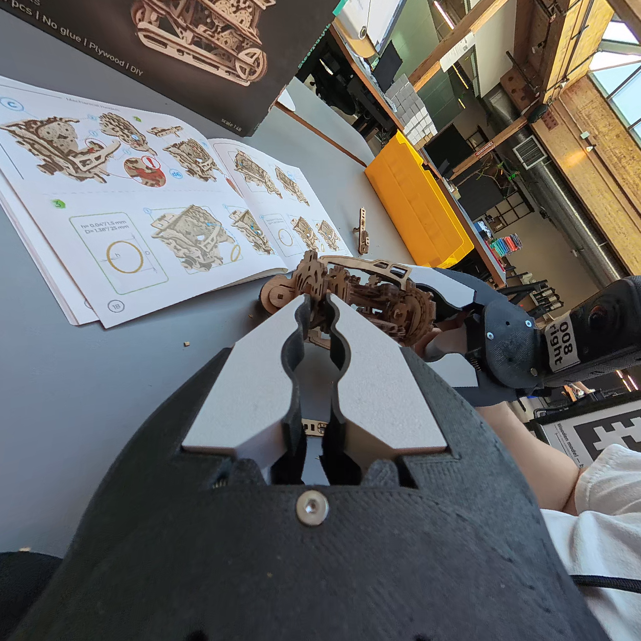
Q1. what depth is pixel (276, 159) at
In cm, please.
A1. 33.1 centimetres or so.

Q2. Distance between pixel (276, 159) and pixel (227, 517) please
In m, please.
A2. Estimated: 0.369 metres.

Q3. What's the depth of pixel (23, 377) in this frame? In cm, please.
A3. I'd estimate 10.0 centimetres.

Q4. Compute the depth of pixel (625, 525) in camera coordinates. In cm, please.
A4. Estimated at 21.1 centimetres.

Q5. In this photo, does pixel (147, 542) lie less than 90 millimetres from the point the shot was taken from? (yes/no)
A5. Yes

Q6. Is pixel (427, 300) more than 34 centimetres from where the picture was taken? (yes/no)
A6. No

